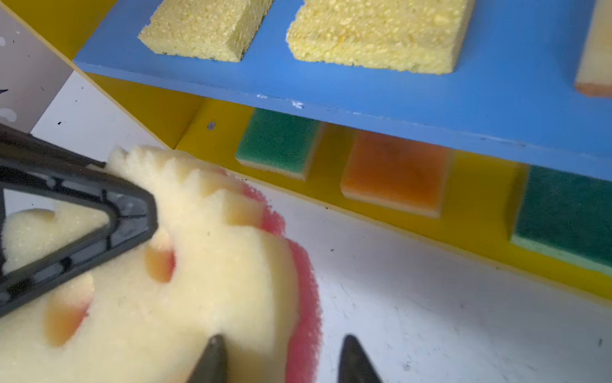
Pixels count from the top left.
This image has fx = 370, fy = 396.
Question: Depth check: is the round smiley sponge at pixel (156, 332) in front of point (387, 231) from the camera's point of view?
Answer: yes

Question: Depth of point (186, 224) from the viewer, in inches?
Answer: 4.4 inches

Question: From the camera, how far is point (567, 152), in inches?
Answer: 4.9 inches

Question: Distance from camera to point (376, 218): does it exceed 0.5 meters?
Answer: no

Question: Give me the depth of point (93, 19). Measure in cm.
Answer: 27.5 centimeters

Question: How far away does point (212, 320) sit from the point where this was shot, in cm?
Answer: 9.9 centimeters

